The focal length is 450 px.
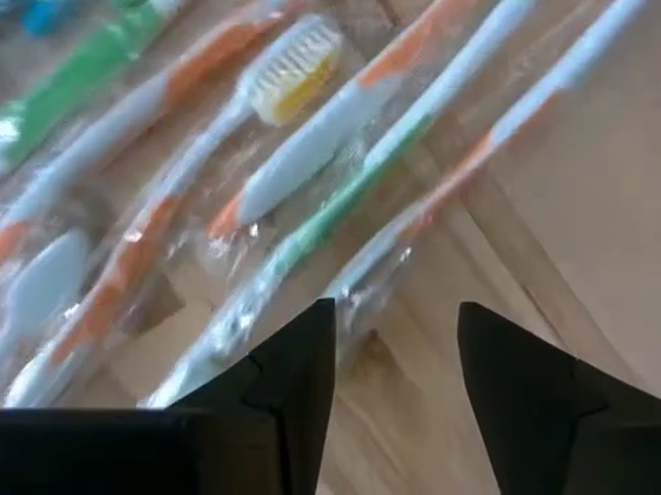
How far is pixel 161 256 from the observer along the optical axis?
0.141 meters

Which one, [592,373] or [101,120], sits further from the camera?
[101,120]

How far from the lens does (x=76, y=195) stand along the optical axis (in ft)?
0.461

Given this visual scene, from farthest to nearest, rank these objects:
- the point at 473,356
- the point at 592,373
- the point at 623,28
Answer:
the point at 623,28 → the point at 473,356 → the point at 592,373

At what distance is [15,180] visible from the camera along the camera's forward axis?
138 mm

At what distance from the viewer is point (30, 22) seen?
13.6cm

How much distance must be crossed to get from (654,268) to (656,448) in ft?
0.359

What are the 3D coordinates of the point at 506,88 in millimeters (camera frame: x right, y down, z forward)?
(52, -47, 129)

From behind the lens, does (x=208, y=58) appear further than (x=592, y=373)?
Yes

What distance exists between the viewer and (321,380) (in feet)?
0.277

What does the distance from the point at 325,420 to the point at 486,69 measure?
0.352 feet

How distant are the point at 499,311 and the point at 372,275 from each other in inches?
1.61

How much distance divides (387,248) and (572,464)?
84mm

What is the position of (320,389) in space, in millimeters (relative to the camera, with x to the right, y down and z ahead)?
(-2, 27, 83)

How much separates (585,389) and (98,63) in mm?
147

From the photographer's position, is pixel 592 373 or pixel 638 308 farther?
pixel 638 308

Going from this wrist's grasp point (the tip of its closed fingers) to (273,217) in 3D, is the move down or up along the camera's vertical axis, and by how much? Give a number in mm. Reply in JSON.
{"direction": "up", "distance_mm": 29}

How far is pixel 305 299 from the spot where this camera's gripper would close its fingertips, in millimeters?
40

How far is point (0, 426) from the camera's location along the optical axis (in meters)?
0.036

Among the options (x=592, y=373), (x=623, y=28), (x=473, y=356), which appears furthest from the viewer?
(x=623, y=28)

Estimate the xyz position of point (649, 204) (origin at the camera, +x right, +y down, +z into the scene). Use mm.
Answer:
(97, -13, 129)

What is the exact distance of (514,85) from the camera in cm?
12.9

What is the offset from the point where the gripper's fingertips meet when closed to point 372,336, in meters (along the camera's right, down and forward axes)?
(-0.004, 0.008, 0.030)

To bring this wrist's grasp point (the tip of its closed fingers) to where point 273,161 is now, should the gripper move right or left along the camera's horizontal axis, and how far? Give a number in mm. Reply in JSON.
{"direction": "left", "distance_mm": 33}

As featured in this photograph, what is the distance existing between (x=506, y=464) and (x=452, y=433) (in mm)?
63

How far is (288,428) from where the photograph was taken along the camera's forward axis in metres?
0.061

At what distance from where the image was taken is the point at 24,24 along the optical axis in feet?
0.452
